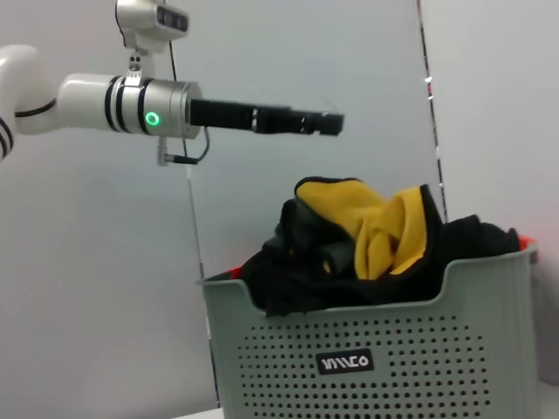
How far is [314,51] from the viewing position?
2.553ft

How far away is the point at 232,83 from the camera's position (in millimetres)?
759

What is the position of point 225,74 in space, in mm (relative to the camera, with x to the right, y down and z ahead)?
(-85, -195, 757)

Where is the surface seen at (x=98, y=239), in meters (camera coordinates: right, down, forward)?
(-0.251, 0.039, 0.713)

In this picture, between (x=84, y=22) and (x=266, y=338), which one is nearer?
(x=266, y=338)

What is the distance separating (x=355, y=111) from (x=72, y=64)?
0.401 m

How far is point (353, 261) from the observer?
53.1 cm

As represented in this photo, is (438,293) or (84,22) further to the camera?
(84,22)

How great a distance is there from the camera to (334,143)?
2.574 ft

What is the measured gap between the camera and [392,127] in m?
0.801

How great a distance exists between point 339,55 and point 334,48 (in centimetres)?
1.2

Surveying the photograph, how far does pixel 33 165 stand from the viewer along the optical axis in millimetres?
706

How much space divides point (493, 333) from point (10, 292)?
576mm

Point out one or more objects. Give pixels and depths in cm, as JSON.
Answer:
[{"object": "light grey perforated storage box", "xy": [376, 345], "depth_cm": 50.7}, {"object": "mustard-yellow towel", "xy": [389, 229], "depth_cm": 51.1}]

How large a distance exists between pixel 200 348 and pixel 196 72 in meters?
0.390

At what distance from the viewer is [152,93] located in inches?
19.08

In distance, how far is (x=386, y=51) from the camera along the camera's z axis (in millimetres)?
796
